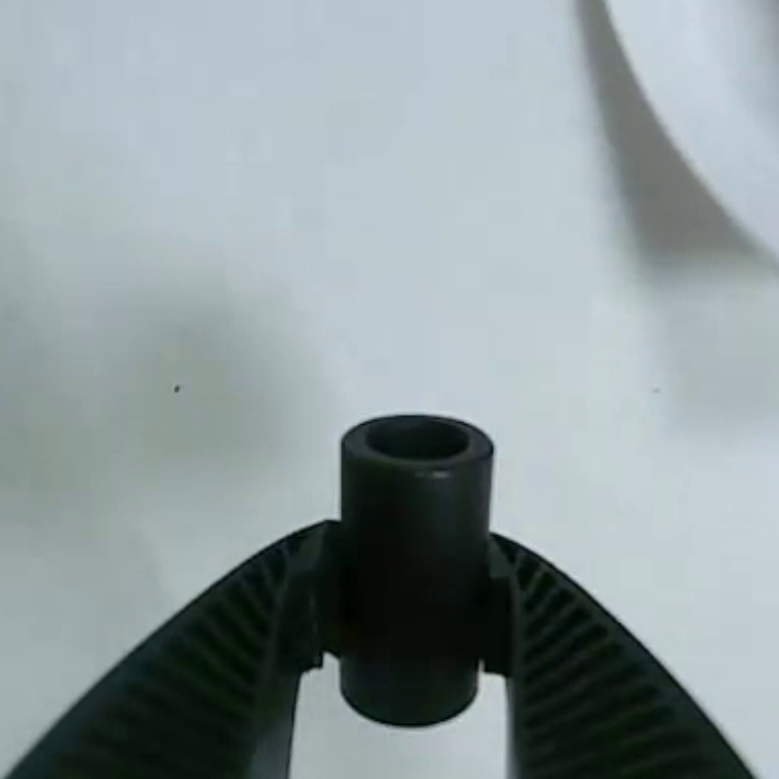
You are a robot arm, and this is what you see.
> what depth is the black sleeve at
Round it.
Roughly 5 in from the viewpoint.
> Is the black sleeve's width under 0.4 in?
No
